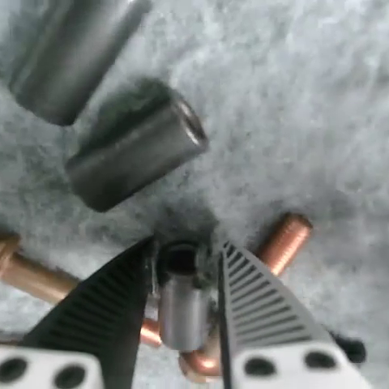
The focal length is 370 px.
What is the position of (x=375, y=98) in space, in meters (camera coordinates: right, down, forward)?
(0.041, -0.022, 0.085)

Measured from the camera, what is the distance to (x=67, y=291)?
118mm

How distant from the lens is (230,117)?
0.281 feet

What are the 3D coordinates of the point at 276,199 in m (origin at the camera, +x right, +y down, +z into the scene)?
(0.022, 0.001, 0.100)

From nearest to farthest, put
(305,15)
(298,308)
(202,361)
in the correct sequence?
(305,15), (298,308), (202,361)

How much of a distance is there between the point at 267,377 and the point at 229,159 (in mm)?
49

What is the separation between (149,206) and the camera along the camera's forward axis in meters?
0.102

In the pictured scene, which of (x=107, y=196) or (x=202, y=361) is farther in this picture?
(x=202, y=361)

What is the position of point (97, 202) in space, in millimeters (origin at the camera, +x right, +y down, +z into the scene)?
(-25, 2, 94)

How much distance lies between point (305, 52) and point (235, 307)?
0.062m

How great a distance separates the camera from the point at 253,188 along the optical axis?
0.097 metres

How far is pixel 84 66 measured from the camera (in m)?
0.079

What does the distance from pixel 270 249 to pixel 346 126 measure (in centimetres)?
4.1

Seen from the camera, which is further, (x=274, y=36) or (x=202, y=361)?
(x=202, y=361)

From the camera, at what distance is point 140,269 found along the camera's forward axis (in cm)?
10.7

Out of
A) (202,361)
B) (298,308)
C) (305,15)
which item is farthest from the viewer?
(202,361)

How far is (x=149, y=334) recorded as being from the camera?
129 millimetres

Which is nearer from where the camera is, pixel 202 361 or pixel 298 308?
pixel 298 308

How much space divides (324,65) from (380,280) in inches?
2.86

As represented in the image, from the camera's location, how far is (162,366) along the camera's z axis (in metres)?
0.151

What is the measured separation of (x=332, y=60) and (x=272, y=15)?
16 mm

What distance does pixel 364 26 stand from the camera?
0.075 m
